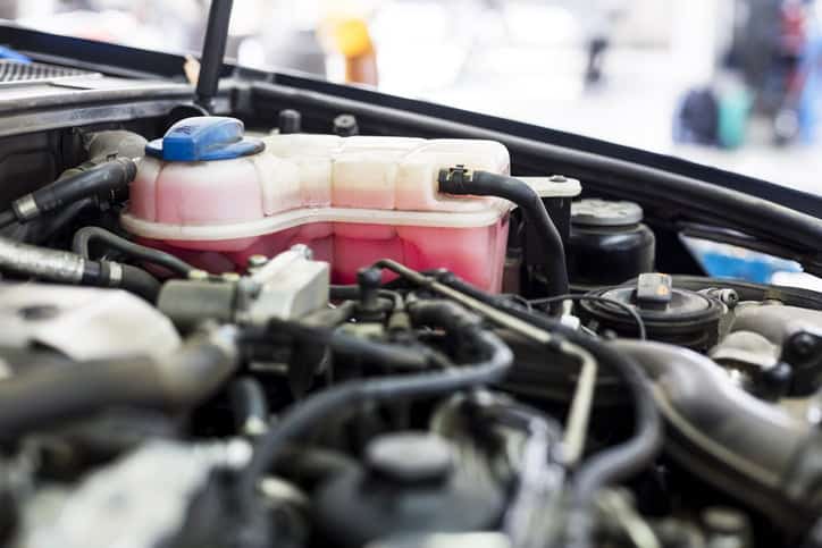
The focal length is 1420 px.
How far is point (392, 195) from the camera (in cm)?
99.7
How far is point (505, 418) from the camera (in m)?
0.765
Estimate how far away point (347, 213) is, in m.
1.008
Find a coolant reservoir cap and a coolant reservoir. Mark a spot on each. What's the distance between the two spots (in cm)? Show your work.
Coolant reservoir cap: pixel (204, 141), depth ≈ 96.5 cm
Coolant reservoir: pixel (316, 199), depth ≈ 101.0 cm
Difference across the image ≈ 8.1 cm
Depth difference = 101.0 − 96.5 = 4.5 cm
Straight-line distance = √(difference across the image² + depth difference²) = √(8.1² + 4.5²) = 9.3 cm
